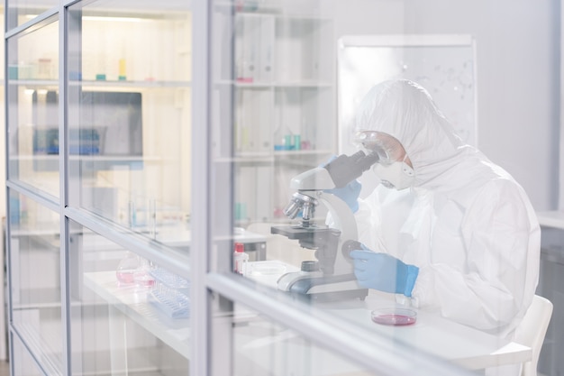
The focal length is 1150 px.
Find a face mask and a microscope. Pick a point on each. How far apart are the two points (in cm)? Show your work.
Face mask: pixel (395, 175), depth ≈ 280.2 cm
Microscope: pixel (324, 236), depth ≈ 255.2 cm
Gap across the image ≈ 22.8 cm
Depth gap = 280.2 - 255.2 = 25.0 cm
Total distance = sqrt(gap across the image^2 + depth gap^2) = sqrt(22.8^2 + 25.0^2) = 33.8 cm
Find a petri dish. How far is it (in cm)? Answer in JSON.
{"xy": [395, 316], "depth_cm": 219.9}
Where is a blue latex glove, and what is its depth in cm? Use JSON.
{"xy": [383, 272], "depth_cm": 252.9}
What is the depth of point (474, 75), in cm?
287.6
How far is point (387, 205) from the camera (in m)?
2.815
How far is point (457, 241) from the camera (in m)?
2.718
